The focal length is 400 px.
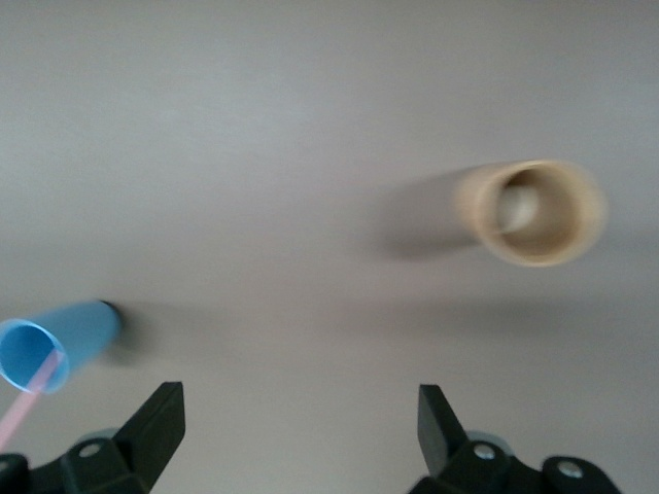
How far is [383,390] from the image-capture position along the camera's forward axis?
472 millimetres

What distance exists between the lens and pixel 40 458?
0.555 m

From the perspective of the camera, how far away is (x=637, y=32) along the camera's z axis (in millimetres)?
369

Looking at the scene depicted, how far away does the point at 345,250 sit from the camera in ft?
1.457

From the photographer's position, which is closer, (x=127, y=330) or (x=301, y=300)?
(x=301, y=300)

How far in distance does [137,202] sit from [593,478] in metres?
0.482

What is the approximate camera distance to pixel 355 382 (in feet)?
1.557

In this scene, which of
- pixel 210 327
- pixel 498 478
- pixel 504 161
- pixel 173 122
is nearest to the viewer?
pixel 498 478

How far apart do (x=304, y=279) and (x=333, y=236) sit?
0.199ft

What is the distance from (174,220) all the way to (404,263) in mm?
268

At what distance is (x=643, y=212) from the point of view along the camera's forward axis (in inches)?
15.70

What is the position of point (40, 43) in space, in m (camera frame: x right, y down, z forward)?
(-0.327, -0.230, 0.444)

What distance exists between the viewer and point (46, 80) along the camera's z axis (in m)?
0.451

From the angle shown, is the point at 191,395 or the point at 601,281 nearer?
the point at 601,281

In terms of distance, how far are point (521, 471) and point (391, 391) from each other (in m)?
0.385

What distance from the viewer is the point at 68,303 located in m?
0.502

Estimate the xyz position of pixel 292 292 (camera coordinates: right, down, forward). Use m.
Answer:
(-0.045, 0.051, 0.461)

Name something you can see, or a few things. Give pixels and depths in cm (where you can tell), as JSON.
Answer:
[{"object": "blue cup", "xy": [58, 339], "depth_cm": 39.5}, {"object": "chopstick", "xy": [27, 401]}]
